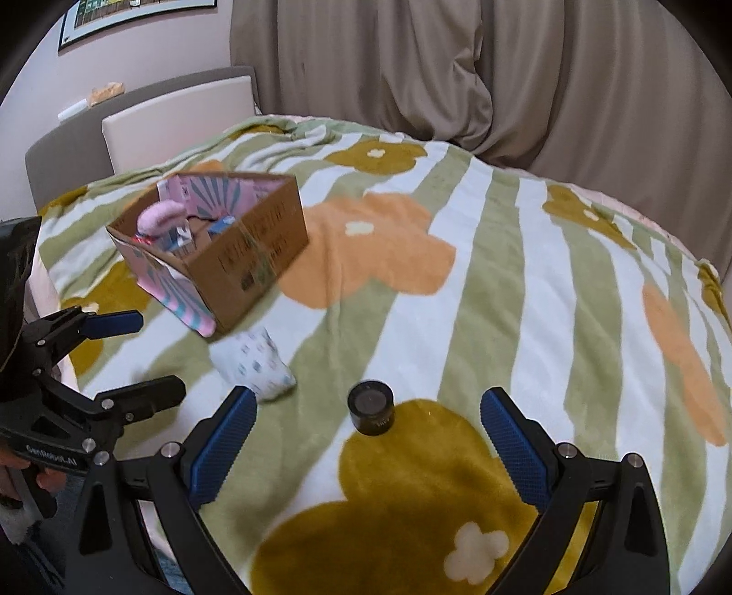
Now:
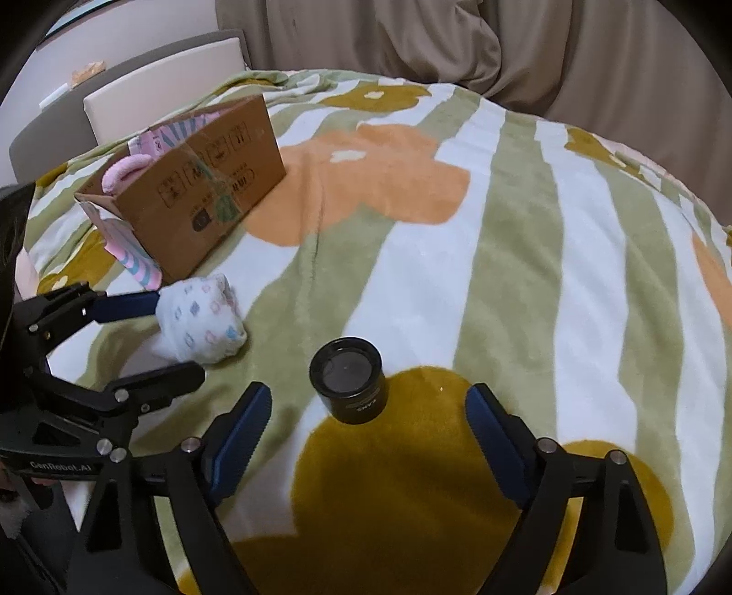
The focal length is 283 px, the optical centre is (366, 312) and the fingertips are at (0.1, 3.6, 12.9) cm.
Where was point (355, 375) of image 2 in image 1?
[376, 403]
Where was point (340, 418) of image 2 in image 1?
[363, 431]
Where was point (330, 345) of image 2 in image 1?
[360, 385]
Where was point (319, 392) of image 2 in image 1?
[353, 413]
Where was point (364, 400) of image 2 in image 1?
[382, 419]
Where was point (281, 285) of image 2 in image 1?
[316, 340]
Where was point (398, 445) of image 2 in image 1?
[402, 447]
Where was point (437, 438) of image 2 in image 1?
[427, 443]
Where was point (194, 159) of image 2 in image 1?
[246, 234]
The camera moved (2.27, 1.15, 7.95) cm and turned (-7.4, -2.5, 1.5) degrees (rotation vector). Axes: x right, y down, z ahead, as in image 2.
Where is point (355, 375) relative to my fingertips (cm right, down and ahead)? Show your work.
Match in image 1: (376, 403)
Lens distortion: small
Corrected for the turn = (376, 403) rotated by (7.4, 2.5, -1.5) degrees = (390, 364)
Disparity in x = 390 − 355 = 35 px
Pixels from centre = 390 − 366 = 24 px
Depth = (focal length × move right − pixels from centre × move ahead) ÷ disparity = (283 × 2.27 − 24 × 7.95) ÷ 35 = (642.41 − 190.8) ÷ 35 = 451.61 ÷ 35 = 12.9 cm
Right of the camera = (x − centre x) × depth ÷ focal length = (355 − 366) × 12.9 ÷ 283 = -0.5 cm
Down from the camera = (y − centre y) × depth ÷ focal length = (375 − 312) × 12.9 ÷ 283 = 2.9 cm
From the fingertips = (right, down, depth) − fingertips = (-0.5, 2.9, 12.9) − (0.1, 3.6, 12.9) = (-0.6, -0.7, 0.0) cm
Between the fingers? yes
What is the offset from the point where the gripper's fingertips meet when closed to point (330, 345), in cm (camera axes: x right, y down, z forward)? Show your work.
Match in image 1: (360, 385)
Lens distortion: small
Corrected for the turn = (360, 385) rotated by (7.4, 2.5, -1.5) degrees = (374, 347)
Disparity in x = 374 − 330 = 44 px
Pixels from centre = 374 − 366 = 8 px
Depth = (focal length × move right − pixels from centre × move ahead) ÷ disparity = (283 × 2.27 − 8 × 7.95) ÷ 44 = (642.41 − 63.6) ÷ 44 = 578.81 ÷ 44 = 13.2 cm
Right of the camera = (x − centre x) × depth ÷ focal length = (330 − 366) × 13.2 ÷ 283 = -1.7 cm
Down from the camera = (y − centre y) × depth ÷ focal length = (345 − 312) × 13.2 ÷ 283 = 1.5 cm
From the fingertips = (right, down, depth) − fingertips = (-1.7, 1.5, 13.2) − (0.1, 3.6, 12.9) = (-1.8, -2.1, 0.3) cm
Between the fingers? no
